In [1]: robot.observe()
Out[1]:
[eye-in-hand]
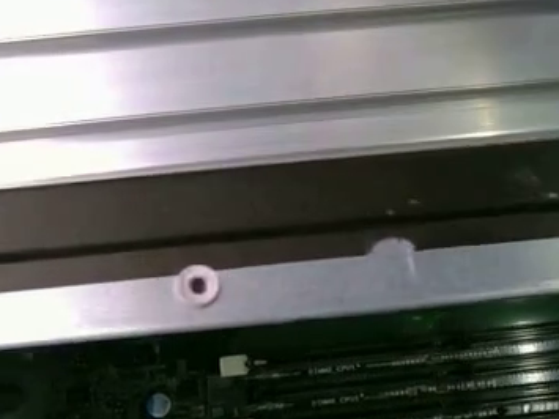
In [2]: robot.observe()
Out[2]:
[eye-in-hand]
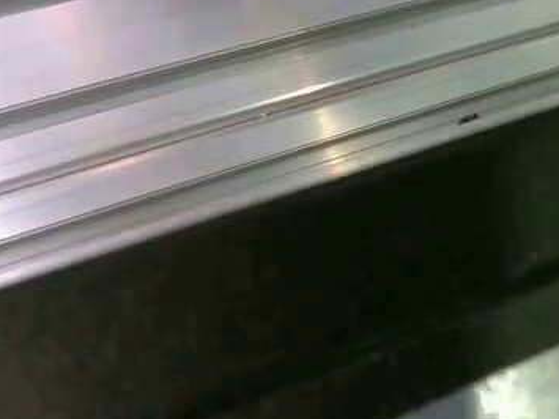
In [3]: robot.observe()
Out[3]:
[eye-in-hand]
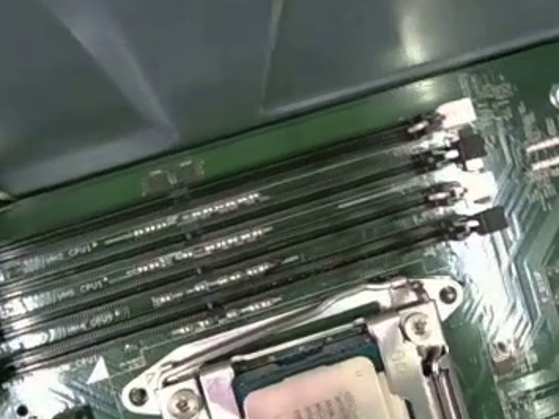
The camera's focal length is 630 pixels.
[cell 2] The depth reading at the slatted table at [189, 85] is 0.212 m.
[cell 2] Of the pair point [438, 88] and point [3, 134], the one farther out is point [438, 88].
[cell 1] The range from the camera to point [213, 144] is 0.257 m.
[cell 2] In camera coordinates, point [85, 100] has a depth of 0.205 m.
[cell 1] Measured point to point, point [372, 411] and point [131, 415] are 0.082 m apart.
